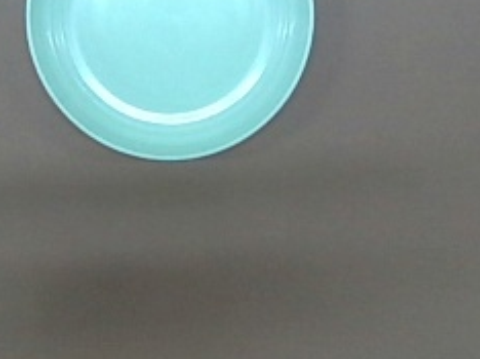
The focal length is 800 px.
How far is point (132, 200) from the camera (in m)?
0.588
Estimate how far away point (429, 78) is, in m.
0.578
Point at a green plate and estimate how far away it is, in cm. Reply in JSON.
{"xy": [171, 1], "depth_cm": 56.4}
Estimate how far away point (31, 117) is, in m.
0.580
